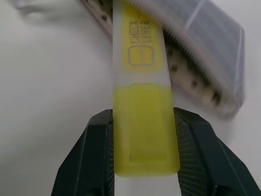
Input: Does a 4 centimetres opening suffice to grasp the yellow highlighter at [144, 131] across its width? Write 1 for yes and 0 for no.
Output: 1
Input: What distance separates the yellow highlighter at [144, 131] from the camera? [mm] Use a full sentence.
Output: In this image, the depth of the yellow highlighter at [144, 131] is roughly 86 millimetres.
